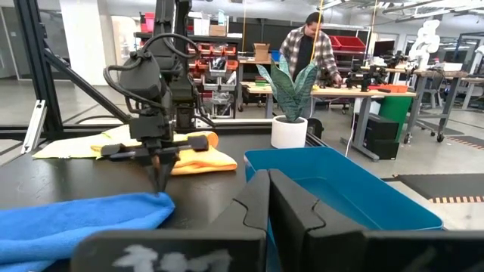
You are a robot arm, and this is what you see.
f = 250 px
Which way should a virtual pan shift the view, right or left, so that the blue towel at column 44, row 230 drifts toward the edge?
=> Right
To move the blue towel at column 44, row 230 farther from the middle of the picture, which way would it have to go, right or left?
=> Left
